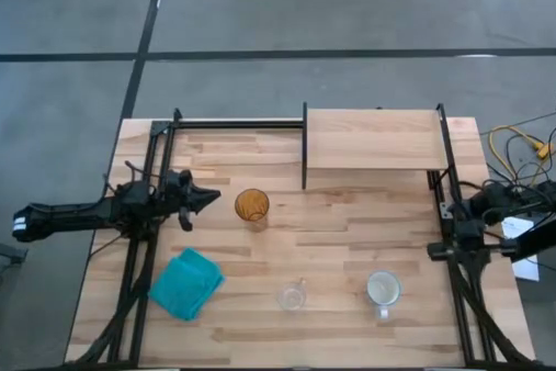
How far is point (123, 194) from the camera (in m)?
0.784
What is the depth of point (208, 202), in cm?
89.8
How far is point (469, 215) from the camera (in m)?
0.800
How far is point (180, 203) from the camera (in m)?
0.865
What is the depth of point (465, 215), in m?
0.805
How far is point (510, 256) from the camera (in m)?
0.751
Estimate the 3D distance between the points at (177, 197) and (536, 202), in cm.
88.9
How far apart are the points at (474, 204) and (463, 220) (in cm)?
8.9
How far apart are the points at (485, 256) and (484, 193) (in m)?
0.136
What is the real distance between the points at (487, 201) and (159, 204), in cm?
75.9
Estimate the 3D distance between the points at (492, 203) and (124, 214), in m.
0.833
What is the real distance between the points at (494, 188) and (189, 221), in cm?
68.5
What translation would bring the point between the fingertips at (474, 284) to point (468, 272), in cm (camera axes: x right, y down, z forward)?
-0.6, -2.2, 1.1
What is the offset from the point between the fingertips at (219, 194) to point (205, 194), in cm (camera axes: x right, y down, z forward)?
-3.3, -0.1, -1.6
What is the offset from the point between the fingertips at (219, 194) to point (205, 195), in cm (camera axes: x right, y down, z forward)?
-3.2, 0.2, -1.9
